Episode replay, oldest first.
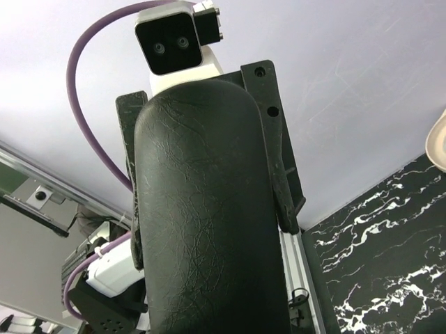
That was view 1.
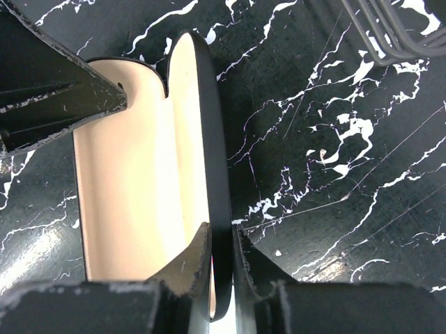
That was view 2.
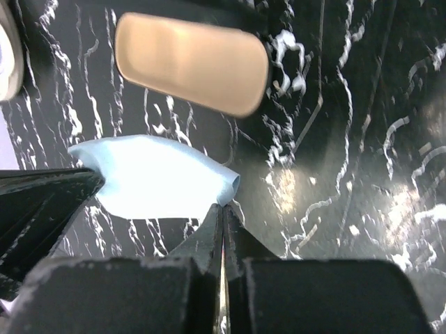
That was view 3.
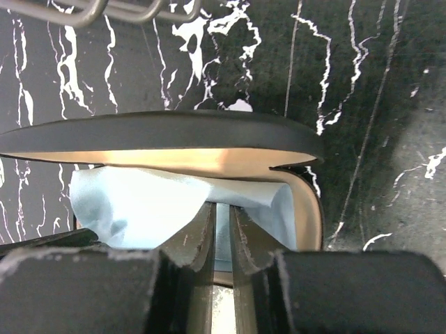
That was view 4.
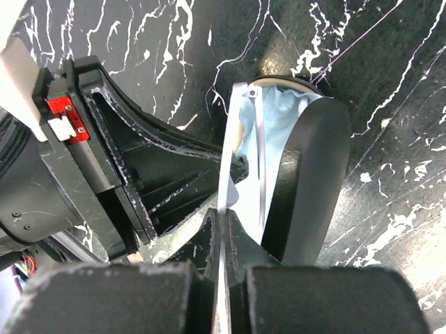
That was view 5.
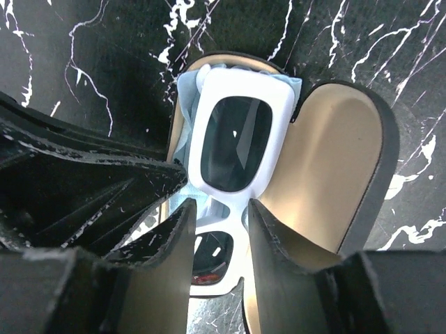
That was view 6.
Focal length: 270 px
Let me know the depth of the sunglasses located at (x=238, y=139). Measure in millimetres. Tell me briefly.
Estimated at 141 millimetres.
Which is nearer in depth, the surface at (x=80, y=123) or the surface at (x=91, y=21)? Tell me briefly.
The surface at (x=91, y=21), I think.
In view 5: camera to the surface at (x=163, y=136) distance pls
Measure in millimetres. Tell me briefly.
Roughly 150 millimetres.
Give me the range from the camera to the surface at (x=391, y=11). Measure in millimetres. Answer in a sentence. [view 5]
It's about 145 millimetres away.
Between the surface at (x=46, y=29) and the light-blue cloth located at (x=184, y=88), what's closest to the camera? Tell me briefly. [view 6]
The light-blue cloth located at (x=184, y=88).
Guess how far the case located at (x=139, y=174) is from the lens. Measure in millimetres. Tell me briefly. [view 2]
Looks like 190 millimetres.
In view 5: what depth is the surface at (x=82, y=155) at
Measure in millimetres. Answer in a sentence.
The camera is 117 millimetres from the surface at (x=82, y=155).
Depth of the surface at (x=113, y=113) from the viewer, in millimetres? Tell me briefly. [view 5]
124 millimetres, roughly.
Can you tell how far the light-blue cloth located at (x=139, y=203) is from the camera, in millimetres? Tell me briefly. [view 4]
Depth: 163 millimetres.
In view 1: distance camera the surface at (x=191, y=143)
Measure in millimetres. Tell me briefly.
Maybe 96 millimetres.
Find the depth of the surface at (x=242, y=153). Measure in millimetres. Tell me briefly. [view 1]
Somewhere near 101 millimetres.
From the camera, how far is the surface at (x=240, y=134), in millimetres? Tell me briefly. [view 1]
101 millimetres from the camera.
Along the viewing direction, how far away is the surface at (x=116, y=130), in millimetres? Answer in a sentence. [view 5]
It's about 130 millimetres away.
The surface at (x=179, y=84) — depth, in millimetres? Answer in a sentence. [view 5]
It's roughly 216 millimetres from the lens.
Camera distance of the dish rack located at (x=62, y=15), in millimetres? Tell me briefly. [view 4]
76 millimetres, roughly.
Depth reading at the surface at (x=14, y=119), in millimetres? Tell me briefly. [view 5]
Close to 117 millimetres.
